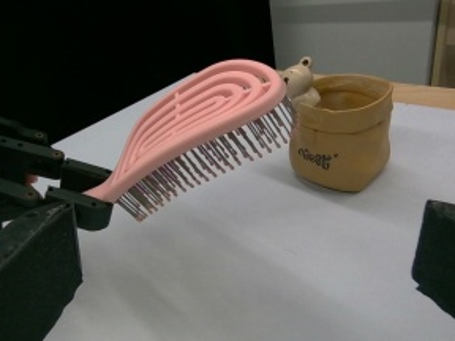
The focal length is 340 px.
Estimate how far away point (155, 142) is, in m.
0.181
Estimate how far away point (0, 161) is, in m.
0.225
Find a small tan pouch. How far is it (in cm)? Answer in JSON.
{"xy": [342, 130], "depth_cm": 25.2}
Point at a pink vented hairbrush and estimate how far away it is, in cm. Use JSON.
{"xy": [196, 128], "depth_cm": 16.1}
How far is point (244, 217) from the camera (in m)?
0.296
